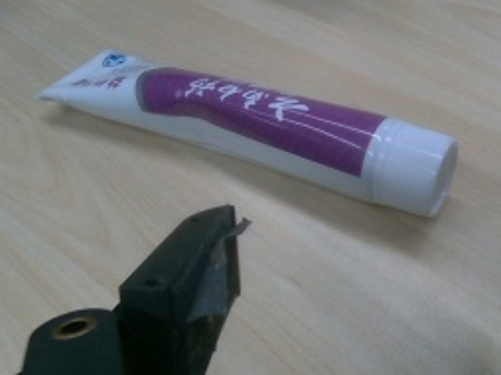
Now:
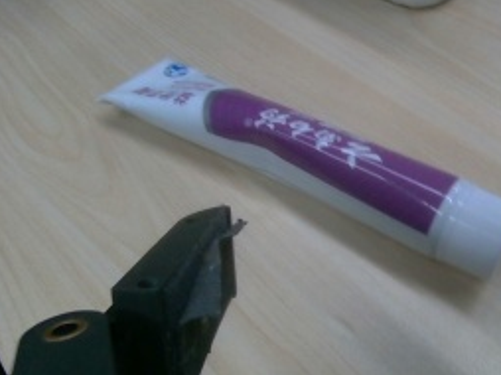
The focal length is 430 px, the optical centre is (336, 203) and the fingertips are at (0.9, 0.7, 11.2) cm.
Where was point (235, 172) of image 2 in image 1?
[178, 150]
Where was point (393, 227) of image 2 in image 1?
[328, 176]
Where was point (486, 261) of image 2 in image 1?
[423, 196]
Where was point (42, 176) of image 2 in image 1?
out of view
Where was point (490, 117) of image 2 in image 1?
[432, 66]
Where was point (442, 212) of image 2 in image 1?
[372, 151]
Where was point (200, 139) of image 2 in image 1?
[139, 121]
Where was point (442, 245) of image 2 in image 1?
[377, 185]
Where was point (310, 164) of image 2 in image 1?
[243, 126]
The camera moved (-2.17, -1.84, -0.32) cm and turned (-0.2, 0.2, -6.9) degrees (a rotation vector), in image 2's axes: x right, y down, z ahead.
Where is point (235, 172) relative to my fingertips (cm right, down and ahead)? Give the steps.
In image 1: (178, 150)
Lens distortion: small
Corrected for the turn = (178, 150) rotated by (0.2, -0.2, 6.9) degrees = (184, 130)
Shift in x = 184 − 235 = -51 px
Pixels from centre = 184 − 336 = -152 px
Depth = (focal length × move right − pixels from centre × move ahead) / shift = (430 × (-2.17) − (-152) × (-0.32)) / (-51) = (-933.1 − 48.64) / (-51) = -981.74 / (-51) = 19.2 cm
Right of the camera = (x − centre x) × depth / focal length = (235 − 336) × 19.2 / 430 = -4.5 cm
Down from the camera = (y − centre y) × depth / focal length = (172 − 203) × 19.2 / 430 = -1.4 cm
From the fingertips = (right, down, depth) − fingertips = (-4.5, -1.4, 19.2) − (0.9, 0.7, 11.2) = (-5.4, -2.1, 8.0) cm
Between the fingers? no
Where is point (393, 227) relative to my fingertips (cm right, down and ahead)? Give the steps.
In image 1: (328, 176)
Lens distortion: small
Corrected for the turn = (328, 176) rotated by (0.2, -0.2, 6.9) degrees = (330, 174)
Shift in x = 330 − 393 = -63 px
Pixels from centre = 330 − 336 = -6 px
Depth = (focal length × move right − pixels from centre × move ahead) / shift = (430 × (-2.17) − (-6) × (-0.32)) / (-63) = (-933.1 − 1.92) / (-63) = -935.02 / (-63) = 14.8 cm
Right of the camera = (x − centre x) × depth / focal length = (393 − 336) × 14.8 / 430 = 2.0 cm
Down from the camera = (y − centre y) × depth / focal length = (227 − 203) × 14.8 / 430 = 0.8 cm
From the fingertips = (right, down, depth) − fingertips = (2.0, 0.8, 14.8) − (0.9, 0.7, 11.2) = (1.1, 0.1, 3.6) cm
Between the fingers? no
